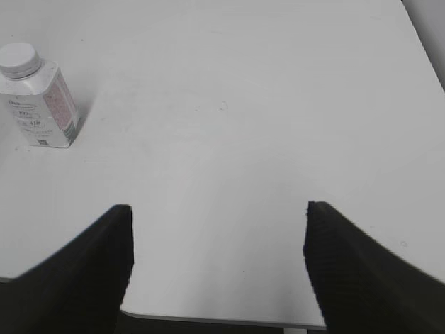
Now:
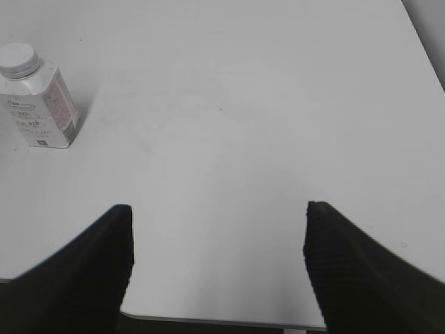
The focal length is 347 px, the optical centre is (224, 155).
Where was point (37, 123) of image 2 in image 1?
[38, 123]
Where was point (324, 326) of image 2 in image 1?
[324, 325]
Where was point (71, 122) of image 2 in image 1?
[71, 122]
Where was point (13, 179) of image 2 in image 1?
[13, 178]
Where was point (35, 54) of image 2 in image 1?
[36, 55]
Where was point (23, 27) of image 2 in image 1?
[23, 27]
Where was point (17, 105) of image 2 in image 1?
[18, 105]
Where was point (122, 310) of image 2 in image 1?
[122, 309]
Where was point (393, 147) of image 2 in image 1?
[393, 147]
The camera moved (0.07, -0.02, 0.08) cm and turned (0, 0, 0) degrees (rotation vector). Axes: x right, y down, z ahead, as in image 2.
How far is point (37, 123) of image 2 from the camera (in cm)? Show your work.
Same point in image 1: (38, 123)
Lens distortion: small
Without the rotation = (38, 123) rotated by (0, 0, 0) degrees = (38, 123)
Parallax in x = 38 - 37 = 1 px, too small to triangulate
Depth ≈ 39.5 cm
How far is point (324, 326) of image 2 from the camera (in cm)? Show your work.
Same point in image 1: (324, 325)
Lens distortion: small
Without the rotation = (324, 325) rotated by (0, 0, 0) degrees = (324, 325)
Parallax in y = 325 - 326 = -1 px, too small to triangulate
Depth ≈ 32.1 cm
